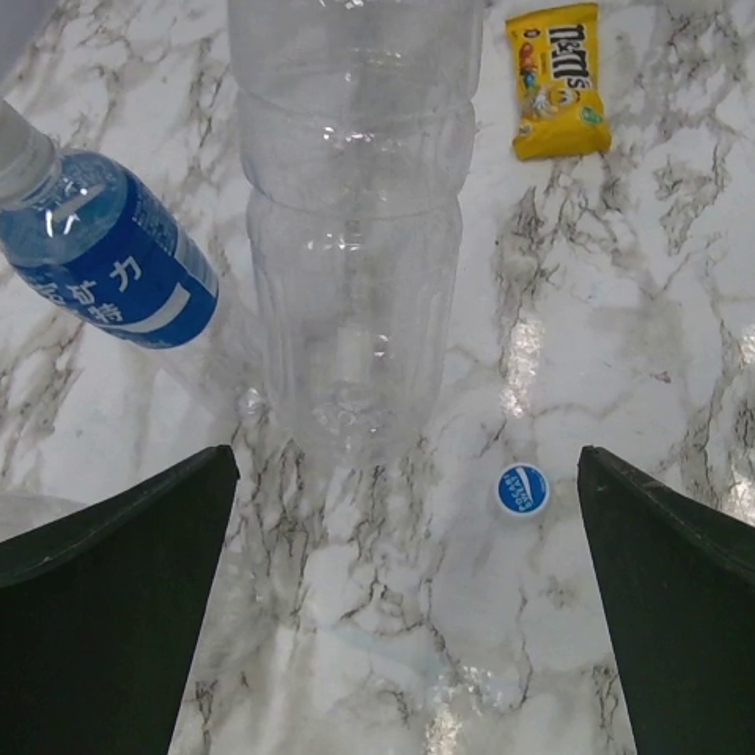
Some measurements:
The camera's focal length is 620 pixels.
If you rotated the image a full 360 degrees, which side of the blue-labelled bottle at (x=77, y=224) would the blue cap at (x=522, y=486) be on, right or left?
right
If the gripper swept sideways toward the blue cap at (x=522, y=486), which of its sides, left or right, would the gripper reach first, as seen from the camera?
left
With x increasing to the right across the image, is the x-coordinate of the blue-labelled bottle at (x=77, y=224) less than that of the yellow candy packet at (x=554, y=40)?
yes
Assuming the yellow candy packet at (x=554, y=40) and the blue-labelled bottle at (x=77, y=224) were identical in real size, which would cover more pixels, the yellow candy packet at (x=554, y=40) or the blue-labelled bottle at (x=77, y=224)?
the blue-labelled bottle
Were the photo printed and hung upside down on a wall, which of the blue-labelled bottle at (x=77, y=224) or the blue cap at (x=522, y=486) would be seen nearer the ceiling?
the blue cap
